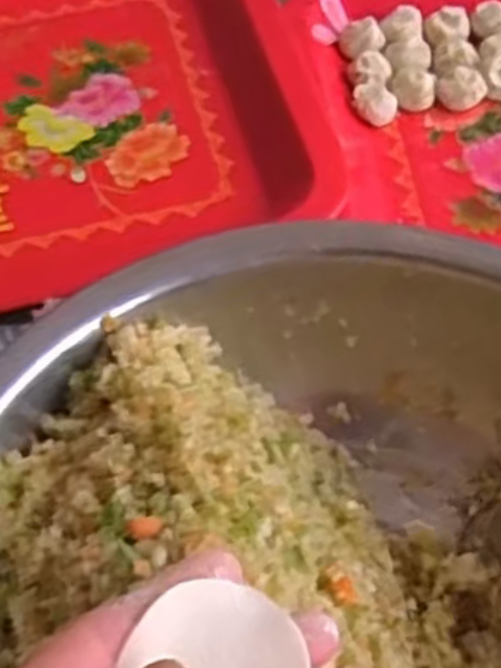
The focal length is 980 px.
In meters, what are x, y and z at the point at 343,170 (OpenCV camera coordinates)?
(0.043, -0.076, 0.457)

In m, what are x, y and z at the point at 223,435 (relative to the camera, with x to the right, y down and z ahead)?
(-0.009, 0.034, 0.322)

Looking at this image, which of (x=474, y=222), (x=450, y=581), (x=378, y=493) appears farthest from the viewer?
(x=474, y=222)

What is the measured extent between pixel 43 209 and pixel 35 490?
0.20 m

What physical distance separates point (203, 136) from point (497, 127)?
14.9 cm

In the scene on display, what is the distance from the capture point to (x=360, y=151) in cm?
48.9

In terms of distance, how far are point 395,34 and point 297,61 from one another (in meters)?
0.07

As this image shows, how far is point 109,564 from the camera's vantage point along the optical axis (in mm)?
282

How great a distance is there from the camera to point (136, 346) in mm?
342

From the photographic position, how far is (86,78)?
52.7cm

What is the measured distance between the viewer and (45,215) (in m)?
0.47

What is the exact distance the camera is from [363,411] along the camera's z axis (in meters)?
0.39

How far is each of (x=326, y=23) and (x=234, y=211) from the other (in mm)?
135

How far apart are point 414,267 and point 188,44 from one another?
0.815 feet

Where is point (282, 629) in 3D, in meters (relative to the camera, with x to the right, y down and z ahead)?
(0.008, 0.073, 0.238)

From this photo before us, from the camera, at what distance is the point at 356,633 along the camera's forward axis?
30.3 cm

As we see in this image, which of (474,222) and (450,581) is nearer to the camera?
(450,581)

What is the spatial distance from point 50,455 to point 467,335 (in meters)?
0.16

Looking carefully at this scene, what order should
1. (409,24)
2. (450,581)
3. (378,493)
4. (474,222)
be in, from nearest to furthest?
(450,581) < (378,493) < (474,222) < (409,24)

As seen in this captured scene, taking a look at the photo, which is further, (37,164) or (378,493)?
(37,164)

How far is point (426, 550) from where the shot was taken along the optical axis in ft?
1.15

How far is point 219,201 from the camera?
0.47 metres
